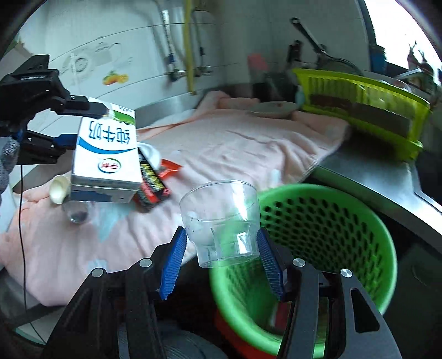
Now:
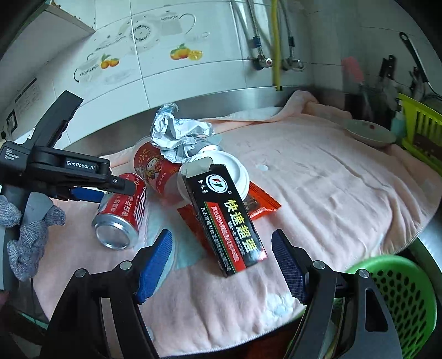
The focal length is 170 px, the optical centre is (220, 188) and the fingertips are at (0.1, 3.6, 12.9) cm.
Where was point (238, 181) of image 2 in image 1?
[151, 157]
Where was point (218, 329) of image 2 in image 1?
[146, 245]
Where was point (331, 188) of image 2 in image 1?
[225, 151]
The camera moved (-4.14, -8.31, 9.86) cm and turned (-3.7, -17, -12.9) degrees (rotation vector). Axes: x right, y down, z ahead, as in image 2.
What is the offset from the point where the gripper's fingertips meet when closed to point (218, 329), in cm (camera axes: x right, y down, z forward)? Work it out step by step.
In image 1: (146, 245)
Lens distortion: too large to triangulate
Depth by eye: about 11.3 cm
Right of the camera: about -0.2 cm
Down from the camera: about 12.7 cm
From the fingertips = (right, down, depth) - fingertips = (-0.2, 12.7, 11.3) - (0.1, 3.6, 12.9) = (-0.3, 9.1, -1.6) cm
Between the fingers? no
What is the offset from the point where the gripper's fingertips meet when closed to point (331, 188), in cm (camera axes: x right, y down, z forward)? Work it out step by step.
In image 1: (225, 151)
Lens distortion: too large to triangulate
Depth by eye: about 22.1 cm
Right of the camera: about 16.9 cm
Down from the camera: about 0.1 cm
From the fingertips = (right, down, depth) - fingertips = (16.9, 0.1, 22.1) - (0.1, 3.6, 12.9) = (16.8, -3.5, 9.2) cm
Between the fingers? no
